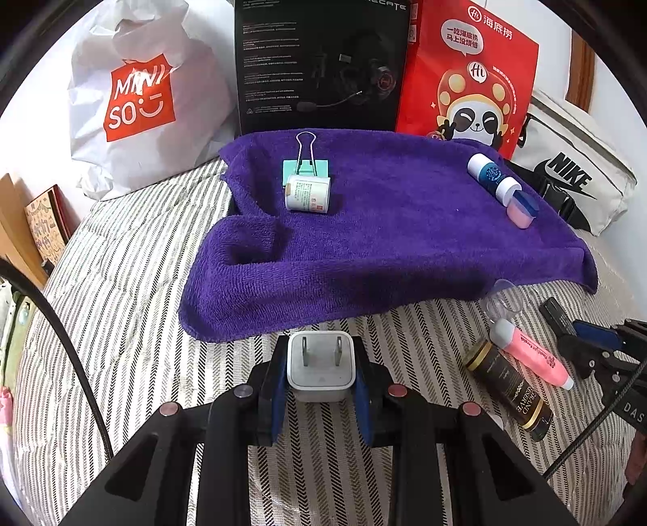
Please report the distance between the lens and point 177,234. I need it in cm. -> about 18.2 cm
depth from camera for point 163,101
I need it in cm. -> about 15.6 cm
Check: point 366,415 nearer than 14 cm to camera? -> yes
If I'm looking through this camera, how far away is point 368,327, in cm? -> about 13.5 cm
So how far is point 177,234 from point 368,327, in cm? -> about 16.7 cm
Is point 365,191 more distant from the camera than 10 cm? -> yes
